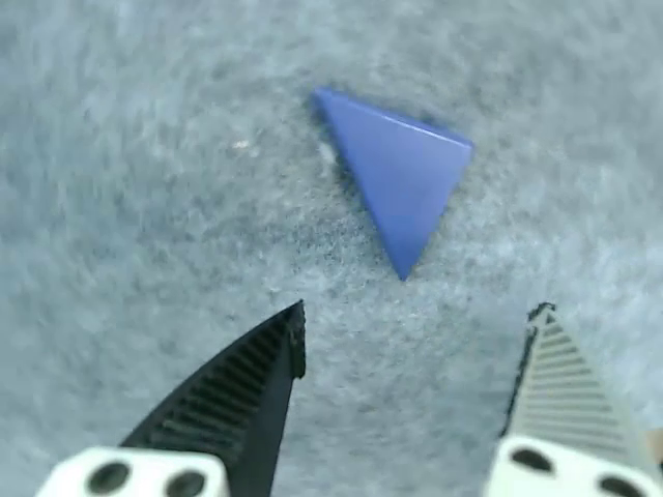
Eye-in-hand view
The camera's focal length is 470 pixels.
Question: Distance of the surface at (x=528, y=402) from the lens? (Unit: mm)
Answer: 89

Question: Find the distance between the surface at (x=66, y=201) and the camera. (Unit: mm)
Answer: 150

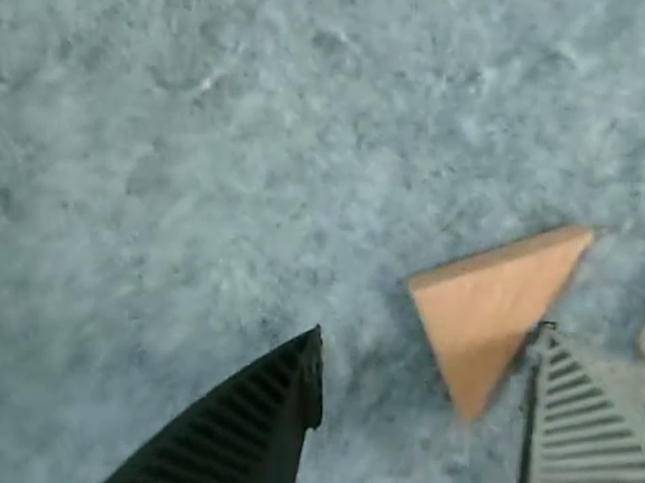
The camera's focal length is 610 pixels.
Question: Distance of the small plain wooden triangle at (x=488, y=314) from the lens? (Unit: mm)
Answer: 112

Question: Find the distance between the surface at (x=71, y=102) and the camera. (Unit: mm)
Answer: 113

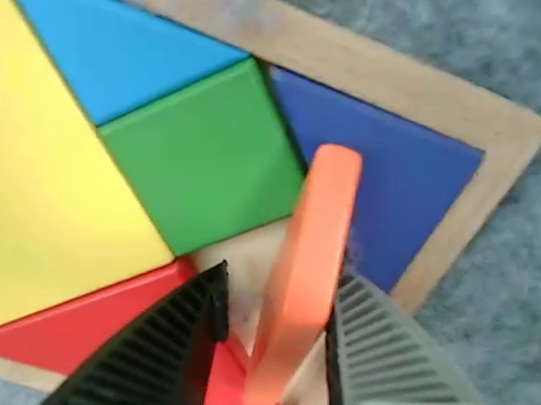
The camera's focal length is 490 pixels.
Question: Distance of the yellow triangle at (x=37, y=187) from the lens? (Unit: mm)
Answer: 106

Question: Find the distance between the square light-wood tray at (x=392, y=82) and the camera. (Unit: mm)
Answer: 94

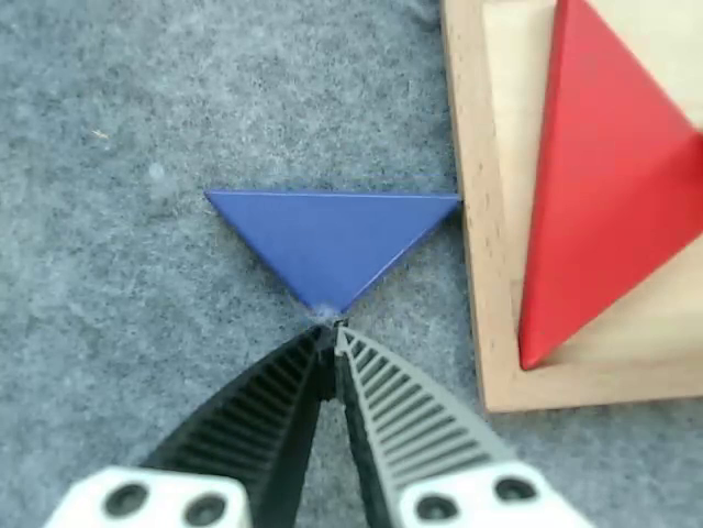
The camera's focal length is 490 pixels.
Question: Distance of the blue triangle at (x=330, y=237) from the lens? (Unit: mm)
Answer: 124

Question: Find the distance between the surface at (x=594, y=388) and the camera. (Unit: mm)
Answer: 117

